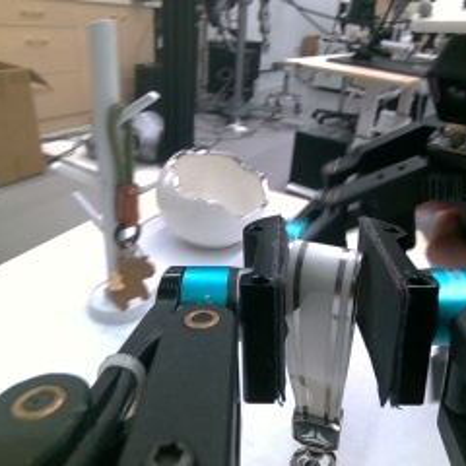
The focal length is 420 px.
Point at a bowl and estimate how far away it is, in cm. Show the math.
Position in the image: (212, 189)
Edge pixels: (158, 199), (266, 199)
Span in pixels = 266 - 158 = 108 px
True span ≈ 13.1 cm
Depth = focal length · true span / span in pixels = 420 · 13.1 / 108 = 50.9 cm
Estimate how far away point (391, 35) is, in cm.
212.2
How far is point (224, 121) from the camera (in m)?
3.451
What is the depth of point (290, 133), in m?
3.404
